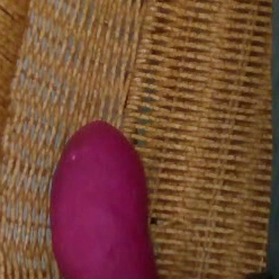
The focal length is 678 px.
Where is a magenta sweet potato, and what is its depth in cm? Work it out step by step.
Pixel: (108, 240)
Edge pixels: (53, 248), (149, 234)
Size in pixels = sqrt((149 - 53)^2 + (248 - 234)^2) = 97 px
Real size ≈ 4.5 cm
Depth = focal length * real size / size in pixels = 678 * 4.5 / 97 = 31.5 cm
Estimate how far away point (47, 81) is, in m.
0.343
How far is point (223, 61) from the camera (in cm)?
34.7
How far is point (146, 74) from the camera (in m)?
0.356
